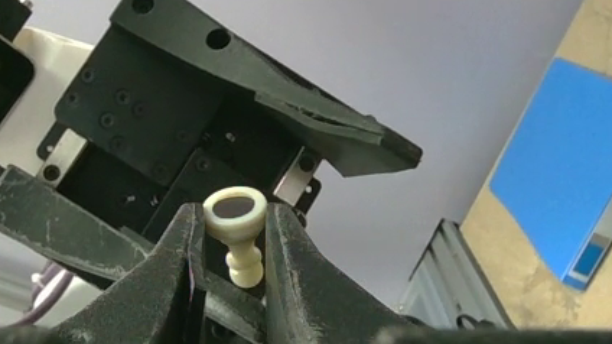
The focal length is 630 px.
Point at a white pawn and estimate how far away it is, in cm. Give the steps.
Position in the image: (234, 208)
Edge pixels: (234, 187), (234, 284)
Apparent span = 284 - 187 = 97 px
True span: about 2.4 cm
Depth = focal length * true span / apparent span = 630 * 2.4 / 97 = 15.6 cm
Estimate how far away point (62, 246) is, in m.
0.200
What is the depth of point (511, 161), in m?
0.677
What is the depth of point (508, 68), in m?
0.713
